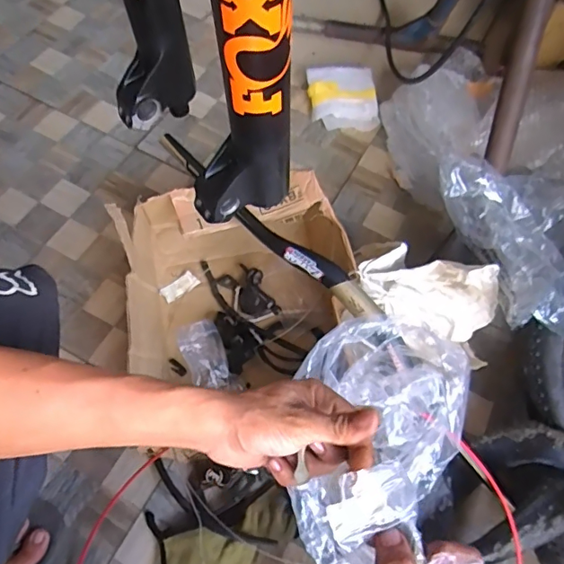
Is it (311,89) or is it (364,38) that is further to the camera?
(364,38)

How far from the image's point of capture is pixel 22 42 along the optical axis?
1.117 metres

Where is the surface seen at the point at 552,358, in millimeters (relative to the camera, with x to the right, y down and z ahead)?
(376, 107, 699)

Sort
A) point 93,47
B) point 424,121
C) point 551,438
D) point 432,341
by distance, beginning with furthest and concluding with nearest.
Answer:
point 93,47 > point 424,121 > point 551,438 > point 432,341

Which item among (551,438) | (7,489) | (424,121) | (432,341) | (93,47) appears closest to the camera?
(7,489)

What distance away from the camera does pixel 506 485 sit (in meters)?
0.705

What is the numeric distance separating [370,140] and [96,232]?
584 millimetres

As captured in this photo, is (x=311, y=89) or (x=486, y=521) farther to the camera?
(x=311, y=89)

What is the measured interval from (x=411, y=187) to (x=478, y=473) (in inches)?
21.34

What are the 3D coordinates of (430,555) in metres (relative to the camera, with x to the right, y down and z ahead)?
(0.099, 0.182, 0.335)

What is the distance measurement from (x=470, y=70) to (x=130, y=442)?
1.086 metres

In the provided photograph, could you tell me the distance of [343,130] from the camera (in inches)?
41.73

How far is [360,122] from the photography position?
106.4cm

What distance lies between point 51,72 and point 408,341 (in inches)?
38.14

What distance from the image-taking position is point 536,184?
32.55 inches

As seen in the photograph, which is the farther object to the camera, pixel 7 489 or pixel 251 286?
pixel 251 286

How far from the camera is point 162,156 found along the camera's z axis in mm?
1009

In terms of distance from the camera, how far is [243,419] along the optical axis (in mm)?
371

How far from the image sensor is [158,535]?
68.3 cm

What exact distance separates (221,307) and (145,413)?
0.446m

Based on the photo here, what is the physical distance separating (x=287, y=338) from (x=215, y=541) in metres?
0.299

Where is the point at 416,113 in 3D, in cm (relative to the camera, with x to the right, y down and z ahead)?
(26.4, -33.1, 98.8)

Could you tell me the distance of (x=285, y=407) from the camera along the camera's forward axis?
1.231ft
